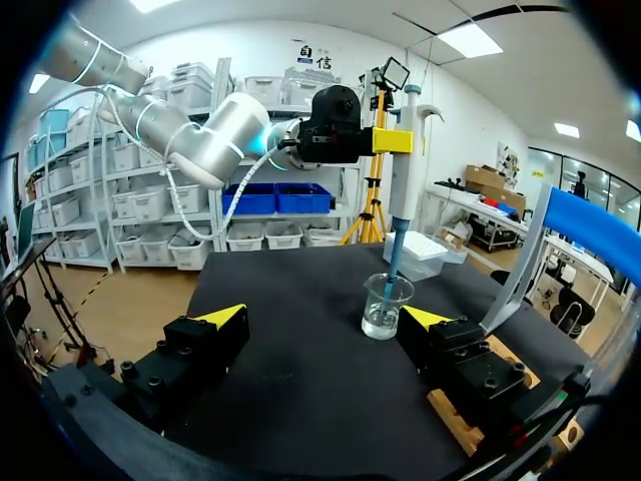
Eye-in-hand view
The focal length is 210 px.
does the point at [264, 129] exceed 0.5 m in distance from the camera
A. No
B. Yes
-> A
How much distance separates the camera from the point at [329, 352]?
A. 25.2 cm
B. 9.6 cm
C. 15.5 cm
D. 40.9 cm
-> A
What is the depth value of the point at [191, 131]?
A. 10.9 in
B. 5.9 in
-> A
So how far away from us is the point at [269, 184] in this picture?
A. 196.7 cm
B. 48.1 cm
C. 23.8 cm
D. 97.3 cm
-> A
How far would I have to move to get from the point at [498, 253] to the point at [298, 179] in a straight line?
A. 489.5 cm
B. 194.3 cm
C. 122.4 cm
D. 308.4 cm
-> D
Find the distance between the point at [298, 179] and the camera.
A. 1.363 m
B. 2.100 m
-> B
